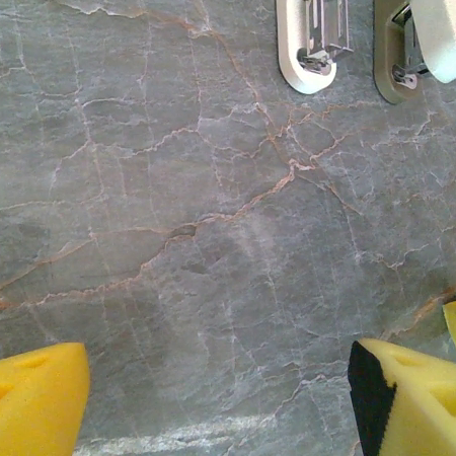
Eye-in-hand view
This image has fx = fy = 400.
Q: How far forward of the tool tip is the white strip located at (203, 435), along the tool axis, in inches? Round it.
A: I'd say 1 in.
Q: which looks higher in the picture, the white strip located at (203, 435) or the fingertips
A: The fingertips are higher in the picture.
